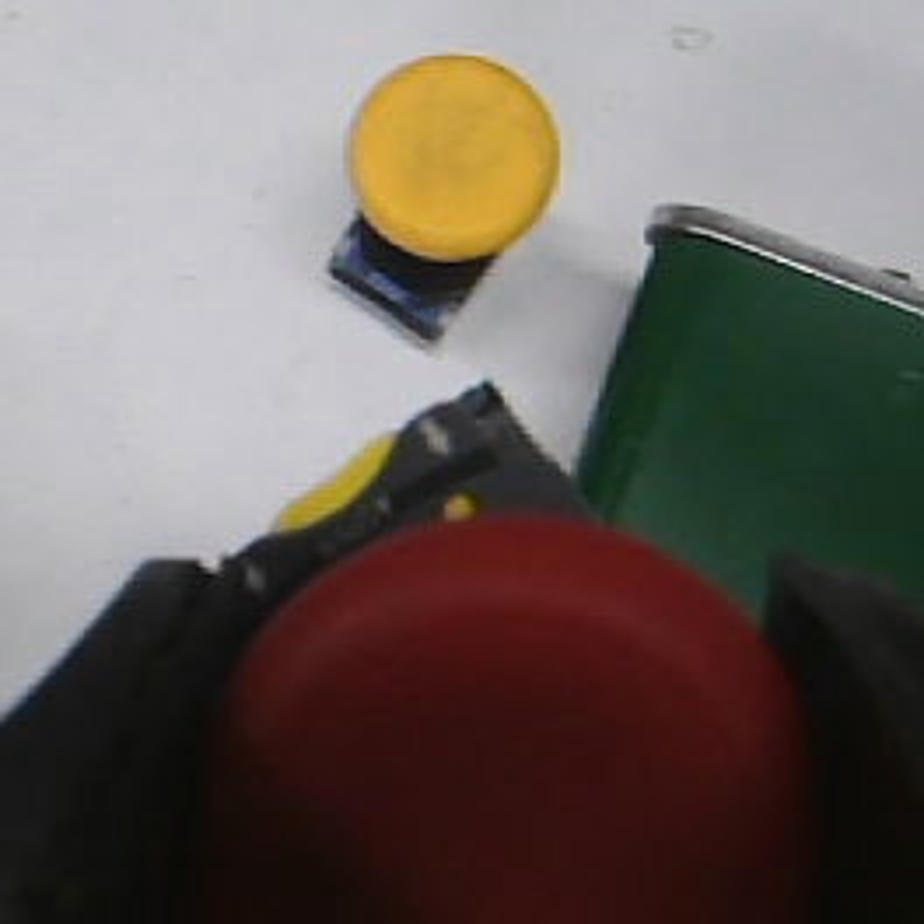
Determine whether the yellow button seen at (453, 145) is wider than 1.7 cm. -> yes
